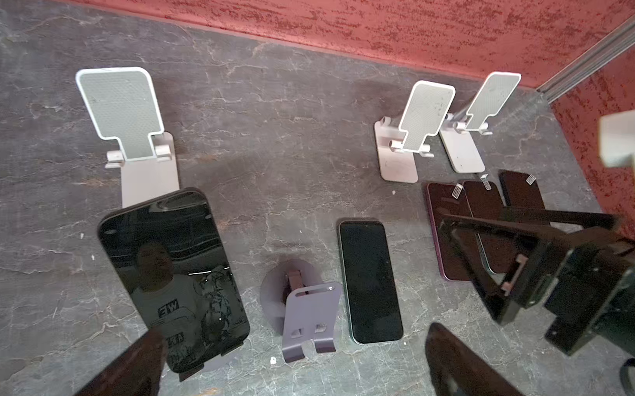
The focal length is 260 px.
[INFO] lens-to-red wall at pixel 369,9 distance: 48 cm
[INFO] range the table at pixel 27,241 to the white stand at pixel 122,113: 17 cm
[INFO] true distance the empty purple stand at pixel 311,313 to the surface at 463,82: 58 cm
[INFO] the flat phone at pixel 369,282 vs the white stand at pixel 122,113 farther: the flat phone
